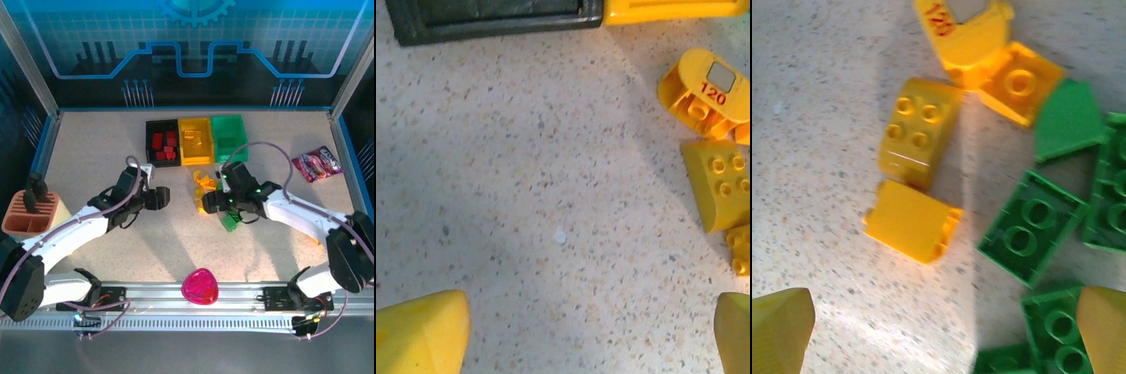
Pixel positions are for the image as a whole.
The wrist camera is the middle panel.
1. What's the distance to the yellow bricks at pixel (718, 182) from the camera position in cm?
22.6
2. Quick one: lateral offset from the jaws to the yellow bricks at pixel (718, 182) in cm? Count right as positive.
8.1
